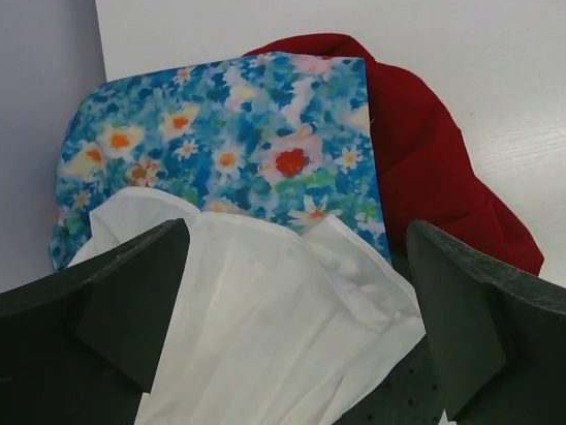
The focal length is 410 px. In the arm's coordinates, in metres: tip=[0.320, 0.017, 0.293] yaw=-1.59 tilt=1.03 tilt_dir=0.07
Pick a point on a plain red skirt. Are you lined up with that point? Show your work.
Plain red skirt: pixel (428, 161)
Going straight down, the gripper lands at: (336, 232)
Error right in the image ≈ 0.071 m
Error up in the image ≈ 0.053 m
Image right, in the arm's axes = (cos(yaw), sin(yaw)) = (cos(-1.59), sin(-1.59)) = (-0.019, -1.000)
Image up, in the arm's axes = (-sin(yaw), cos(yaw)) = (1.000, -0.019)
Move = error right · image right + error up · image up = 0.071 · (-0.019, -1.000) + 0.053 · (1.000, -0.019) = (0.052, -0.072) m
Goal = tip + move = (0.320, 0.017) + (0.052, -0.072) = (0.372, -0.055) m
Length of the move = √(0.052² + (-0.072)²) = 0.089 m
Lined up (within 0.02 m)? 0.089 ≥ 0.02, so no
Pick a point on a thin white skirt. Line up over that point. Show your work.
Thin white skirt: pixel (278, 327)
Going straight down, the gripper lands at: (336, 232)
Error right in the image ≈ -0.039 m
Error up in the image ≈ -0.065 m
Image right, in the arm's axes = (cos(yaw), sin(yaw)) = (cos(-1.59), sin(-1.59)) = (-0.019, -1.000)
Image up, in the arm's axes = (-sin(yaw), cos(yaw)) = (1.000, -0.019)
Move = error right · image right + error up · image up = -0.039 · (-0.019, -1.000) + (-0.065) · (1.000, -0.019) = (-0.064, 0.040) m
Goal = tip + move = (0.320, 0.017) + (-0.064, 0.040) = (0.256, 0.057) m
Length of the move = √((-0.064)² + 0.040²) = 0.075 m
Lined up before moving (within 0.02 m)? 0.075 ≥ 0.02, so no
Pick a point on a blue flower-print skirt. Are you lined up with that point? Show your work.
Blue flower-print skirt: pixel (226, 135)
Going straight down, the gripper lands at: (336, 232)
Error right in the image ≈ -0.084 m
Error up in the image ≈ 0.076 m
Image right, in the arm's axes = (cos(yaw), sin(yaw)) = (cos(-1.59), sin(-1.59)) = (-0.019, -1.000)
Image up, in the arm's axes = (-sin(yaw), cos(yaw)) = (1.000, -0.019)
Move = error right · image right + error up · image up = -0.084 · (-0.019, -1.000) + 0.076 · (1.000, -0.019) = (0.078, 0.083) m
Goal = tip + move = (0.320, 0.017) + (0.078, 0.083) = (0.398, 0.100) m
Length of the move = √(0.078² + 0.083²) = 0.114 m
Lined up (within 0.02 m)? 0.114 ≥ 0.02, so no
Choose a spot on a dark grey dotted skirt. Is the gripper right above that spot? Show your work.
Dark grey dotted skirt: pixel (412, 399)
Going straight down, the gripper lands at: (336, 232)
Error right in the image ≈ 0.056 m
Error up in the image ≈ -0.134 m
Image right, in the arm's axes = (cos(yaw), sin(yaw)) = (cos(-1.59), sin(-1.59)) = (-0.019, -1.000)
Image up, in the arm's axes = (-sin(yaw), cos(yaw)) = (1.000, -0.019)
Move = error right · image right + error up · image up = 0.056 · (-0.019, -1.000) + (-0.134) · (1.000, -0.019) = (-0.135, -0.053) m
Goal = tip + move = (0.320, 0.017) + (-0.135, -0.053) = (0.185, -0.036) m
Length of the move = √((-0.135)² + (-0.053)²) = 0.145 m
Lined up (within 0.02 m)? 0.145 ≥ 0.02, so no
